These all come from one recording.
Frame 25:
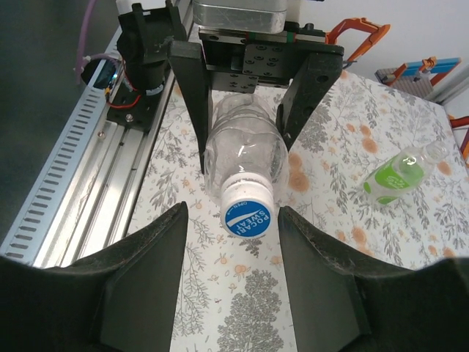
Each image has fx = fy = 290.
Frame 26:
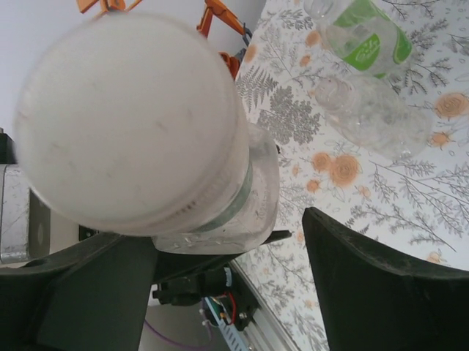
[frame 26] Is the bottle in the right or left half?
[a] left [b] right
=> b
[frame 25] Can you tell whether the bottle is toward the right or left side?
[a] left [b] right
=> b
